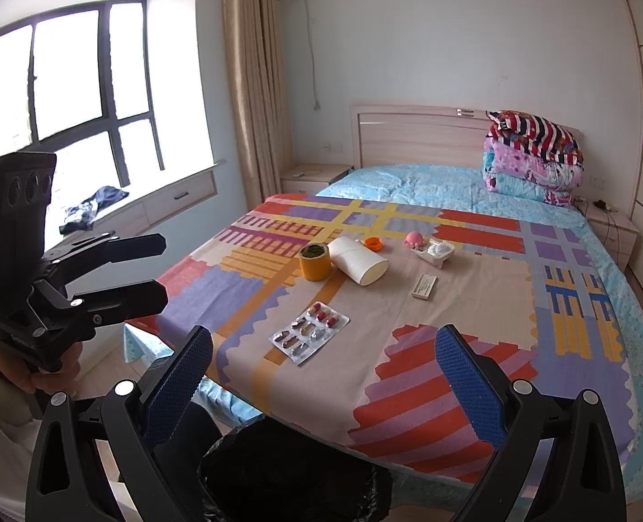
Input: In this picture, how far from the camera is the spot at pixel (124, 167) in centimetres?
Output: 172 centimetres
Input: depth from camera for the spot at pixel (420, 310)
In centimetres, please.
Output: 34 centimetres
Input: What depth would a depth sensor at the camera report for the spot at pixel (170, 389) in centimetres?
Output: 8 centimetres
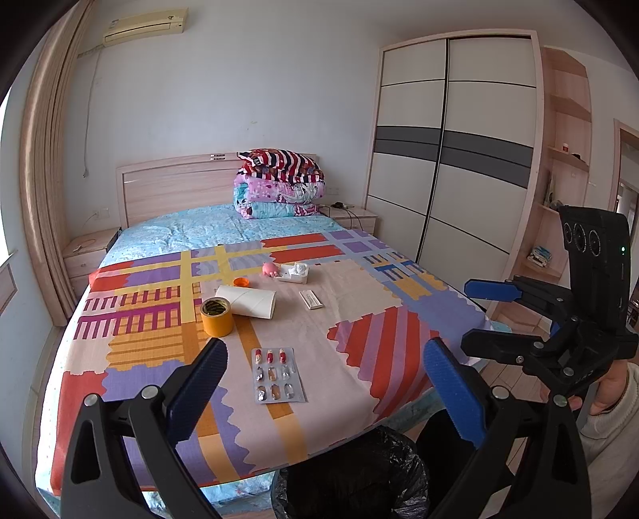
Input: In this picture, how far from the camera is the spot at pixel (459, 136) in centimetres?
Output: 153 centimetres
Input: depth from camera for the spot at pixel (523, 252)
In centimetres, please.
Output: 138 centimetres
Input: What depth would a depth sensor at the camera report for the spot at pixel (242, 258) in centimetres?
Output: 55 centimetres
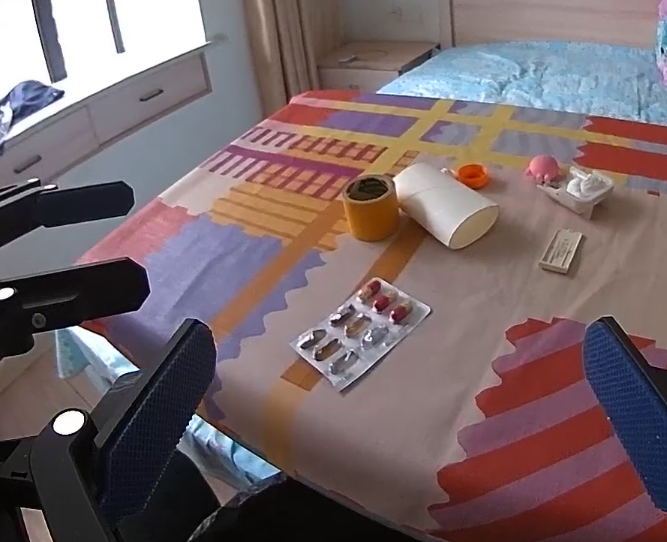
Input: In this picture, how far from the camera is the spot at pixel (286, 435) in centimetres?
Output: 29 centimetres
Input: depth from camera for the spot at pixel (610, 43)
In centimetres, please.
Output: 156 centimetres
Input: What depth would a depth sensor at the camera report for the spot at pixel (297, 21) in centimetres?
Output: 185 centimetres
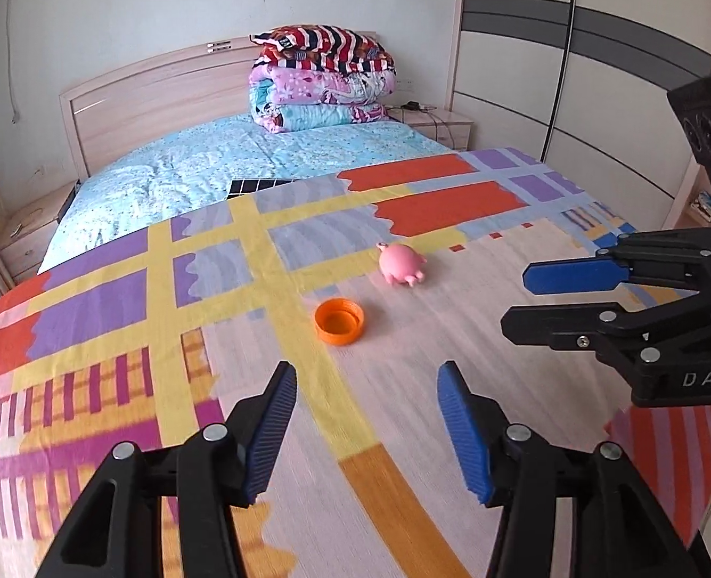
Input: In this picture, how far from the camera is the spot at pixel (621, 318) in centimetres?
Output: 9 centimetres
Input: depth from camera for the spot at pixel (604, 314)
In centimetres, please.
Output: 9 centimetres
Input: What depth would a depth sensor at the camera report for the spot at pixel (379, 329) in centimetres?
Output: 21 centimetres
